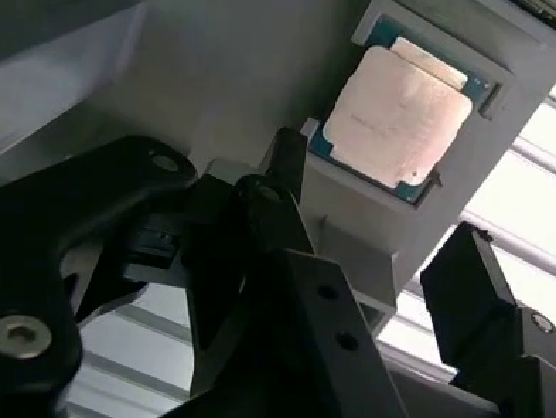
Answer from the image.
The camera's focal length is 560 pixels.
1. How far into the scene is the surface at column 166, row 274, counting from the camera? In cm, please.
10.7cm
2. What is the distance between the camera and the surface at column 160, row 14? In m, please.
0.205m
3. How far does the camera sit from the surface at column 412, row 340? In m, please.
0.267m
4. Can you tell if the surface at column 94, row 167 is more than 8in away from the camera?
no
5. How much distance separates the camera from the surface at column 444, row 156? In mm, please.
213mm
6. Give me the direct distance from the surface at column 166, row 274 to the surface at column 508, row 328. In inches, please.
2.8in
